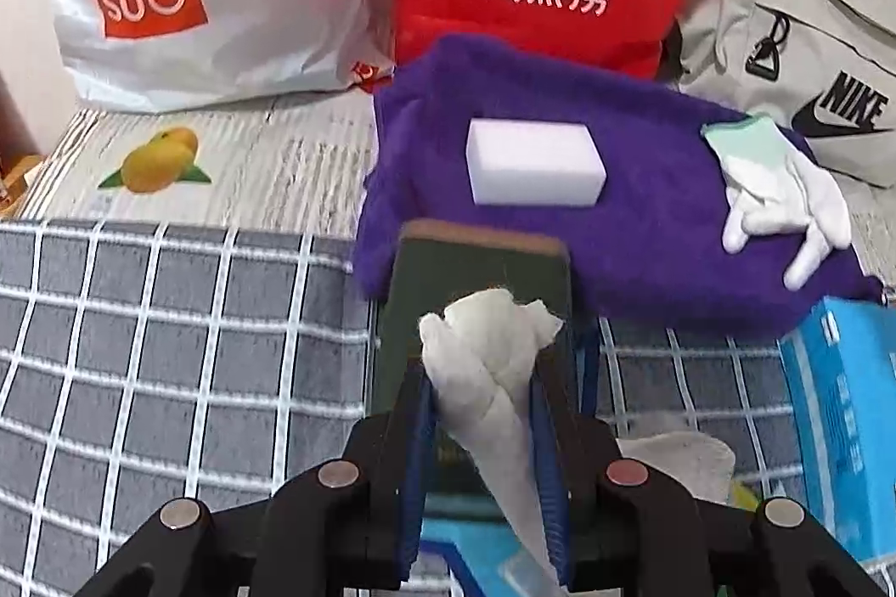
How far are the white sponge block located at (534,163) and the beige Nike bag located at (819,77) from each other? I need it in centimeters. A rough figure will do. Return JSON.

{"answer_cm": 30}

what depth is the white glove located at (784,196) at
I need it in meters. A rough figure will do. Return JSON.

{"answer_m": 0.34}

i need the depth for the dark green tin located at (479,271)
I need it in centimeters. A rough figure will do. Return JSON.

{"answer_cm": 22}

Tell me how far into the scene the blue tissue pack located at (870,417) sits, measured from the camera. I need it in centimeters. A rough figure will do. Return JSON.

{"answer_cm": 21}

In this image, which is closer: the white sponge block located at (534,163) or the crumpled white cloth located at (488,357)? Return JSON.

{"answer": "crumpled white cloth"}

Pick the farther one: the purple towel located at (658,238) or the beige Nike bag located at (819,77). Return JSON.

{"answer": "beige Nike bag"}

